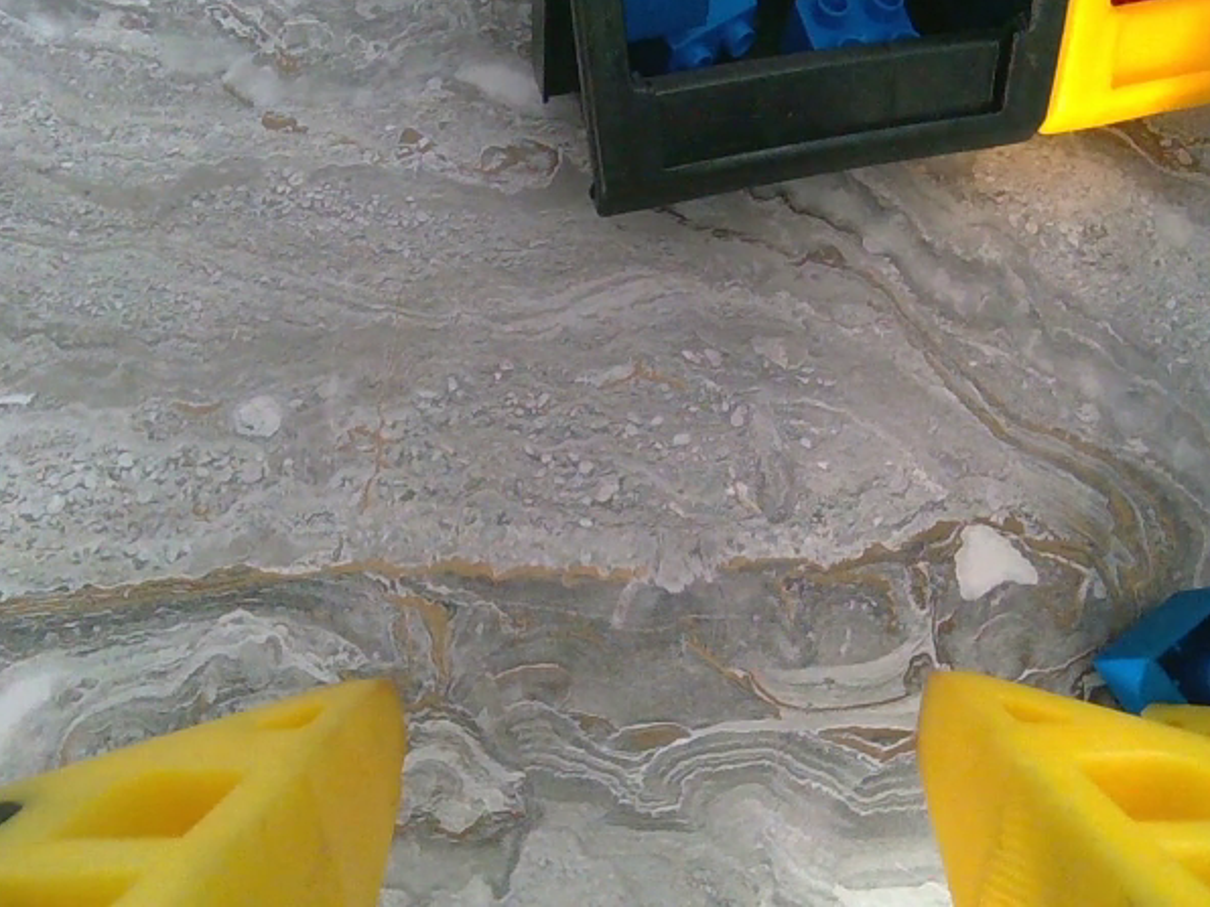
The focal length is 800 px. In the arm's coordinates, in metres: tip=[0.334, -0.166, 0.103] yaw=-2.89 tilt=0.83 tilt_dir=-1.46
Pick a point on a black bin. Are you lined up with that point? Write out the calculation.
Black bin: pixel (798, 106)
Spot straight below the gripper: (596, 726)
Offset right in the picture ≈ 0.040 m
Offset up in the picture ≈ 0.136 m
Picture right, in the arm's axes = (cos(yaw), sin(yaw)) = (cos(-2.89), sin(-2.89)) = (-0.969, -0.249)
Picture up, in the arm's axes = (-sin(yaw), cos(yaw)) = (0.249, -0.969)
Move = offset right * picture right + offset up * picture up = 0.040 * (-0.969, -0.249) + 0.136 * (0.249, -0.969) = (-0.005, -0.142) m
Goal = tip + move = (0.334, -0.166) + (-0.005, -0.142) = (0.329, -0.308) m
Distance to move = sqrt((-0.005)^2 + (-0.142)^2) = 0.142 m
Lined up (within 0.02 m)? 0.142 >= 0.02, so no
